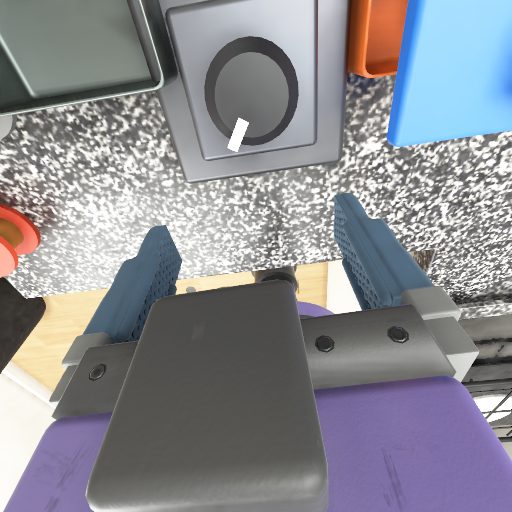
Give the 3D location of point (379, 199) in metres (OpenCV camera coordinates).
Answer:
(0.183, -0.084, 0.397)

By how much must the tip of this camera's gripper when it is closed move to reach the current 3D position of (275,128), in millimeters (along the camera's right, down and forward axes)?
(17, -81, 43)

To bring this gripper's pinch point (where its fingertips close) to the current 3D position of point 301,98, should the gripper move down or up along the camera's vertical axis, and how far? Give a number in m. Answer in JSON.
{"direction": "up", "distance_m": 0.128}

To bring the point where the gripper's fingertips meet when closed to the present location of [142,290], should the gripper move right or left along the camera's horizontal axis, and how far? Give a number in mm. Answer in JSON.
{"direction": "left", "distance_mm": 46}

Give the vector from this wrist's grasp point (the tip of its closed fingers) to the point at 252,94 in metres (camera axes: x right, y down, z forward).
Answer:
(0.000, -0.097, 0.029)

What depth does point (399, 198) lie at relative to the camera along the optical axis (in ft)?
1.302

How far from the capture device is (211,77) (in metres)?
0.182

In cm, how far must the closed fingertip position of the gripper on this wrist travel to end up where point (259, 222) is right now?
26.2

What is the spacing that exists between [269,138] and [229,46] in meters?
0.063

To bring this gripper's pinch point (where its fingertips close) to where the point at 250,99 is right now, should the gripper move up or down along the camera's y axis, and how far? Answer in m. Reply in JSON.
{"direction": "up", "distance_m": 0.095}

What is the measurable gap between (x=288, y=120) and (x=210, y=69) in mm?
64

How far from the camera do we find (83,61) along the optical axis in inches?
11.16

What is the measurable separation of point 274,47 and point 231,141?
65mm

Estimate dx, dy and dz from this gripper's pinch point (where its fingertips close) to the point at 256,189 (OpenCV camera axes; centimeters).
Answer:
(0.3, -8.0, 22.5)

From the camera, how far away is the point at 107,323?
9.9 cm

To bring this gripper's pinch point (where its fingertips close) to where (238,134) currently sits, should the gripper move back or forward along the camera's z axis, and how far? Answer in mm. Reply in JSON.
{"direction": "forward", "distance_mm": 44}

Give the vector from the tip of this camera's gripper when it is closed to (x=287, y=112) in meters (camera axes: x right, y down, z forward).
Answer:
(0.025, -0.090, 0.038)

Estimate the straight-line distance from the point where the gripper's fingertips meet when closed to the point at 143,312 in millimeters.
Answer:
74

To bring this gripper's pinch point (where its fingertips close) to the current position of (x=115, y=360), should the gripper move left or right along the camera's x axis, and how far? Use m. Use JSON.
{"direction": "left", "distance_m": 0.037}

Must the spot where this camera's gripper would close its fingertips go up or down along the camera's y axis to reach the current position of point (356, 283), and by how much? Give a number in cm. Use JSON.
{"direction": "down", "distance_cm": 2.8}
